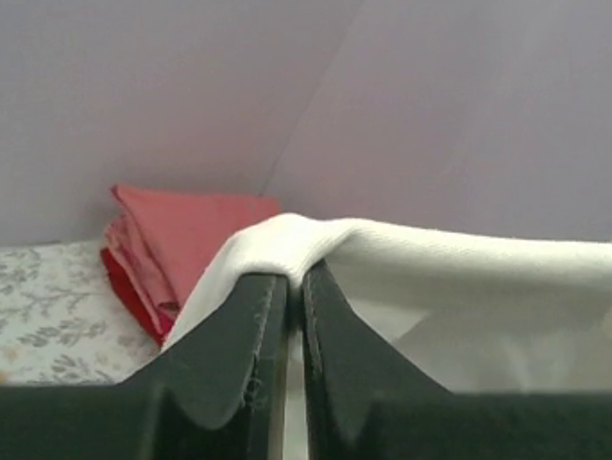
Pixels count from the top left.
how far behind the surface at x=229, y=15, depth-wise, is the surface at x=326, y=176?
a. 45 millimetres
b. 208 millimetres
c. 125 millimetres
d. 75 millimetres
Answer: b
how far behind the surface at x=54, y=195, depth-wise, is the surface at x=310, y=161?
a. 62 millimetres
b. 187 millimetres
c. 90 millimetres
d. 130 millimetres
Answer: b
Distance of the surface at x=423, y=83 from the lens?
a. 1881 millimetres
b. 912 millimetres
Answer: b
Checking: how far is the surface at x=326, y=176 from the surface at x=229, y=15?
a. 163 millimetres
b. 88 millimetres
c. 302 millimetres
Answer: c
Could you work out the distance between the surface at x=117, y=283 and the surface at x=310, y=161?
a. 348 millimetres
b. 584 millimetres
Answer: a
Depth of the surface at x=117, y=283 from the viewer?
a. 1731 millimetres
b. 889 millimetres
Answer: b
Q: distance between the surface at x=423, y=83 and the surface at x=206, y=215?
a. 335 millimetres
b. 232 millimetres
c. 161 millimetres
d. 485 millimetres
Answer: a
How far does the camera sit from the surface at x=206, y=215?
a. 445 millimetres
b. 939 millimetres
Answer: b
